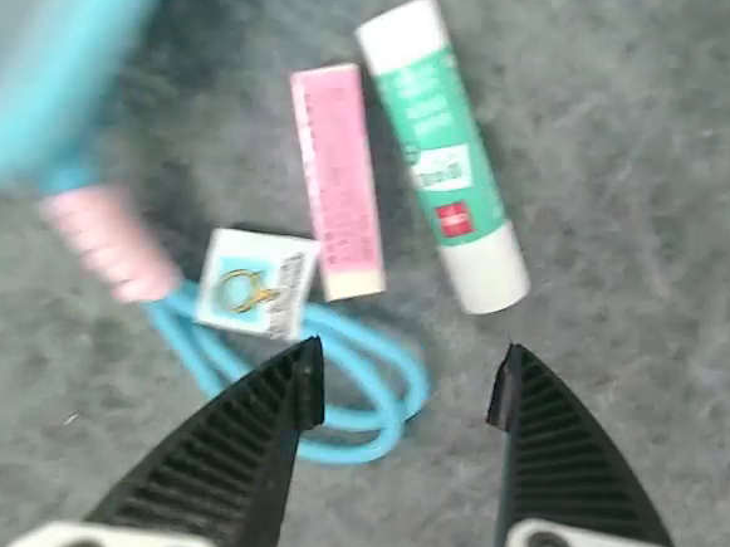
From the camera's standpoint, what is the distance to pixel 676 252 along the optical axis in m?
0.17

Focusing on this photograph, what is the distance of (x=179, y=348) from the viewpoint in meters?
0.17

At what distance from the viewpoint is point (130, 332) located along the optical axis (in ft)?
0.55

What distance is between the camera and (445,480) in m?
0.19

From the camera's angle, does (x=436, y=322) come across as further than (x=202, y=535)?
Yes

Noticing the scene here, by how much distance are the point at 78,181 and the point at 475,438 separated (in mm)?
137

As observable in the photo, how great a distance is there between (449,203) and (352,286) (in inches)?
1.33

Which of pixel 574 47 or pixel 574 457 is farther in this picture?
pixel 574 47

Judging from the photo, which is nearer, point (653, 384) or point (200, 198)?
point (200, 198)

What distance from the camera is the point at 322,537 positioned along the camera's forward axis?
19.1 cm

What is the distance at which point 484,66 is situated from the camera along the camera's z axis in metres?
0.15

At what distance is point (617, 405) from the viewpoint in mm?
184

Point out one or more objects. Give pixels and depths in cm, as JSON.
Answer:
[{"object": "glue stick", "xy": [442, 156], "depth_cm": 14.1}]

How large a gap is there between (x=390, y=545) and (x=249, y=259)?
11.1 cm

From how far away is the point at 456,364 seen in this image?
177 millimetres

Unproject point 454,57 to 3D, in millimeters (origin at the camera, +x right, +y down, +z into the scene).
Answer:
(24, -57, 150)

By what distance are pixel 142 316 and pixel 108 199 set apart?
0.138ft

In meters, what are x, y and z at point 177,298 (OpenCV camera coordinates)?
(-0.051, 0.007, 0.157)
